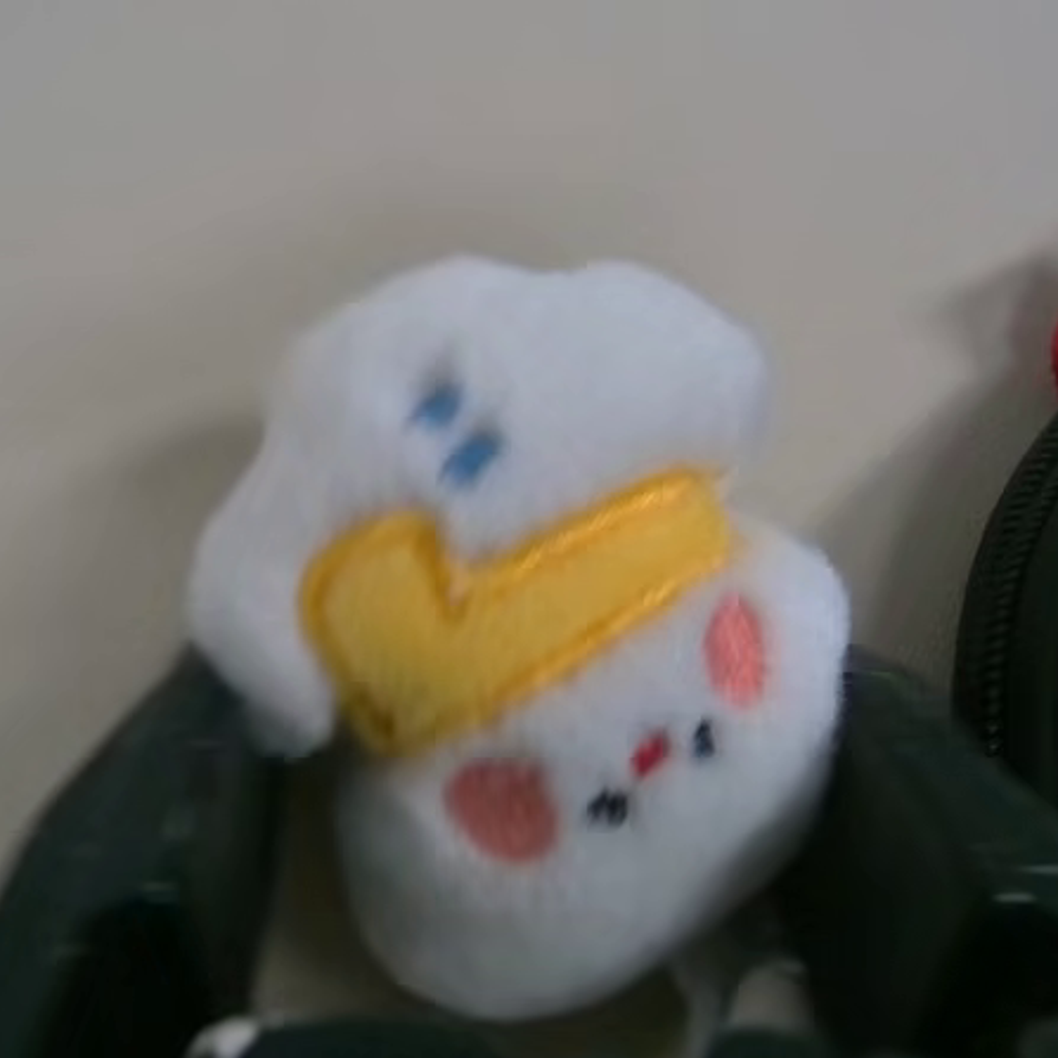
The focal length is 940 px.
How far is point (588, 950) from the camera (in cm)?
7.4
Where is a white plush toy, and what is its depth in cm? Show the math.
Pixel: (517, 649)
Edges: (364, 299), (719, 919)
Span in the image = √((719 - 364)² + (919 - 299)²) = 714 px
True span ≈ 6.2 cm
Distance from the camera = focal length × true span / span in the image = 940 × 6.2 / 714 = 8.2 cm
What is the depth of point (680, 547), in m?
0.079
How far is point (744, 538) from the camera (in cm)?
8.3
